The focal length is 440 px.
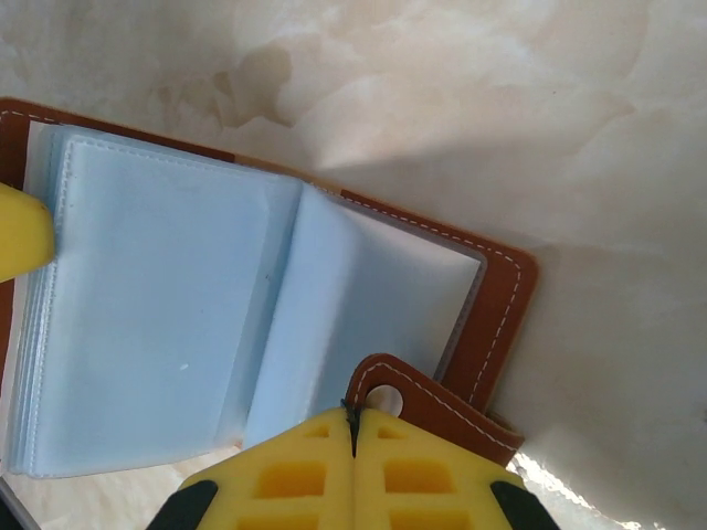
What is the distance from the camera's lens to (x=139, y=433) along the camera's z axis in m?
0.121

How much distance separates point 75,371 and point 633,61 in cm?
14.6

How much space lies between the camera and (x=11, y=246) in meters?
0.093

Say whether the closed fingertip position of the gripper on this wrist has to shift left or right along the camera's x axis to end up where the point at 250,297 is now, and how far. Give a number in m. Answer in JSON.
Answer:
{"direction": "left", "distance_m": 0.031}

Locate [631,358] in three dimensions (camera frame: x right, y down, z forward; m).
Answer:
(0.059, 0.019, 0.091)

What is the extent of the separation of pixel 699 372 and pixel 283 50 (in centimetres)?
14.2

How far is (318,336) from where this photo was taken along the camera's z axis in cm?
11.3

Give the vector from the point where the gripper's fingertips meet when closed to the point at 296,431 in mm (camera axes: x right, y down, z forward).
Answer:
(-11, -6, -14)

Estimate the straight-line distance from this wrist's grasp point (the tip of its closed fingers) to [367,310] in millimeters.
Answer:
30

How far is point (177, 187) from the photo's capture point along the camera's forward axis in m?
0.107

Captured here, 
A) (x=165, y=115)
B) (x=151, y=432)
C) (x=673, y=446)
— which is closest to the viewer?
(x=673, y=446)

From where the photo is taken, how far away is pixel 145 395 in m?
0.119

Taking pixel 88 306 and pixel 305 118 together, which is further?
pixel 305 118

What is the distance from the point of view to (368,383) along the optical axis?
3.77 inches

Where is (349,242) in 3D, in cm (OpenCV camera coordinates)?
(-0.1, -0.7, 11.0)

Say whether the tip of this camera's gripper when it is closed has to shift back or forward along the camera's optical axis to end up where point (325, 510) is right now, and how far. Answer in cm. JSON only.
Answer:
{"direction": "back", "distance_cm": 3.7}

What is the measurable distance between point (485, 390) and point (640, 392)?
0.106 ft

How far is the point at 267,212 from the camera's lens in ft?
0.396

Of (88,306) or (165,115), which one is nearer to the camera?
(88,306)

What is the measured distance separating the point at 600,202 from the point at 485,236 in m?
0.026

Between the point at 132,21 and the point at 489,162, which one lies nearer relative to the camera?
the point at 489,162

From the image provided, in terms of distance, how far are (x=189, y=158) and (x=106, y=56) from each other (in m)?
0.144

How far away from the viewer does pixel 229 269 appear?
120 millimetres

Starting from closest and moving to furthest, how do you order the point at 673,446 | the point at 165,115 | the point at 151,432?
the point at 673,446
the point at 151,432
the point at 165,115

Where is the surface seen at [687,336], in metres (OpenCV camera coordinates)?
(0.067, 0.013, 0.086)

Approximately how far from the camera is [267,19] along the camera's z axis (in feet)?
0.474

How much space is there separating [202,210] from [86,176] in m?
0.027
